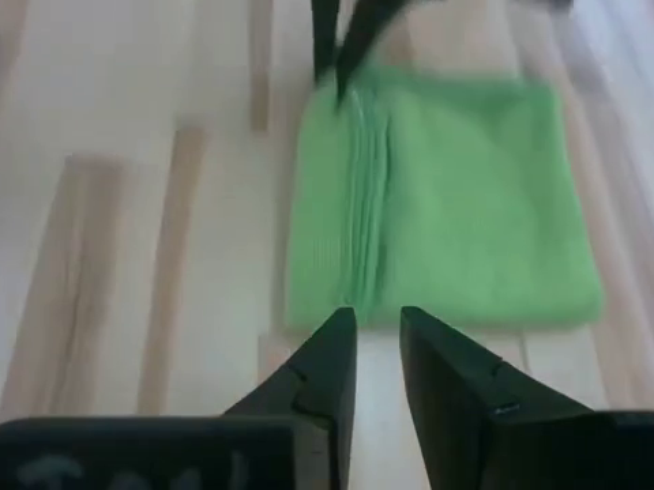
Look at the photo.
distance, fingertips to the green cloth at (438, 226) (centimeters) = 12.9
